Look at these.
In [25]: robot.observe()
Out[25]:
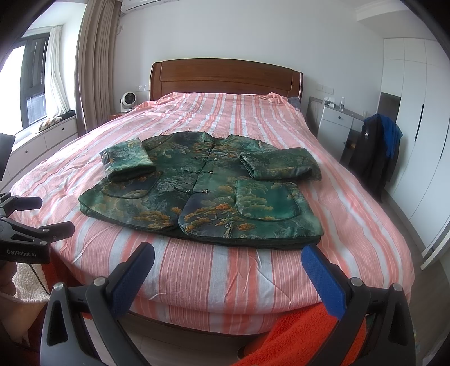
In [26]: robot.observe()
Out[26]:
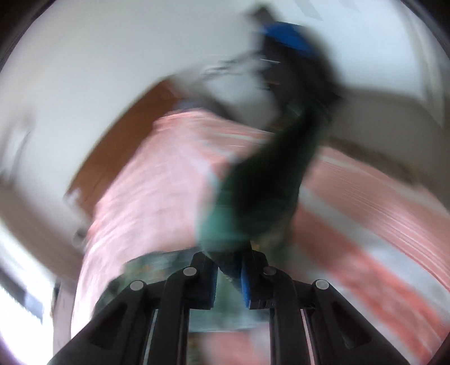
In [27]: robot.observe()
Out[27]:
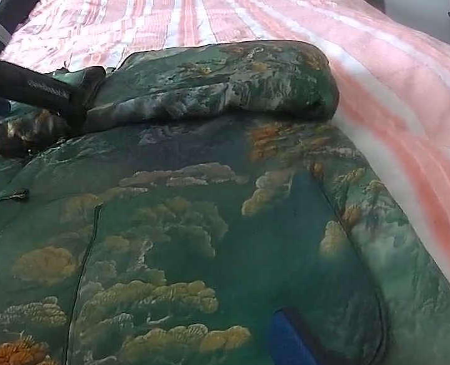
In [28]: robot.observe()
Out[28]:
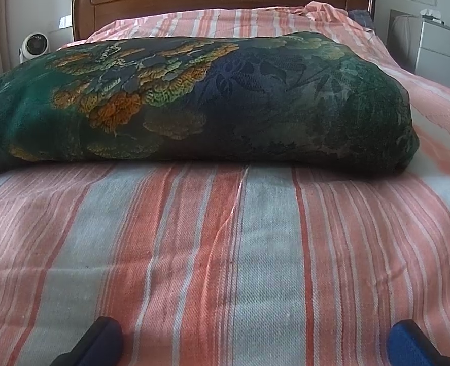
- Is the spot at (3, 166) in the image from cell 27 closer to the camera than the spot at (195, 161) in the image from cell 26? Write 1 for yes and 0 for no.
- 1
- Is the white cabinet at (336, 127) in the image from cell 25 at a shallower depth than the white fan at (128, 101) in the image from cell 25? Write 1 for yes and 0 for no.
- 1
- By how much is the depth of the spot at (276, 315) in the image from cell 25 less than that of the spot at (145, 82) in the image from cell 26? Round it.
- 116 centimeters
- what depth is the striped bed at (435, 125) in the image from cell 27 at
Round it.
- 35 centimeters
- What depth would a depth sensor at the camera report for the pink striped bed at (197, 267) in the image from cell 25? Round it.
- 27 centimeters
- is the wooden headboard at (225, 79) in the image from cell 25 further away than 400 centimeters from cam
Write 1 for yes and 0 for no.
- 0
